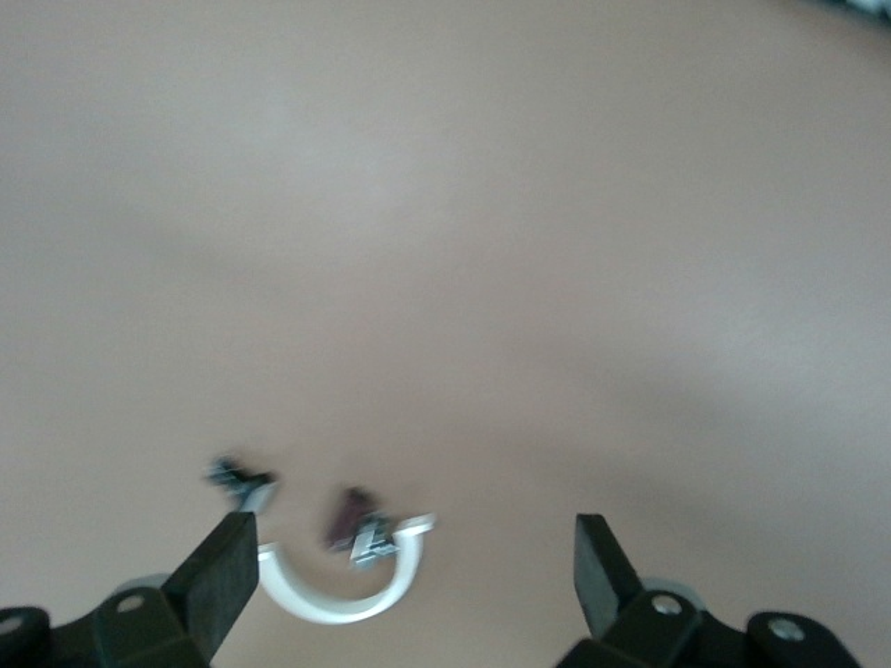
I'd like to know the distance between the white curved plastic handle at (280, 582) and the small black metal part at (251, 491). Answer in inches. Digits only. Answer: 4.2
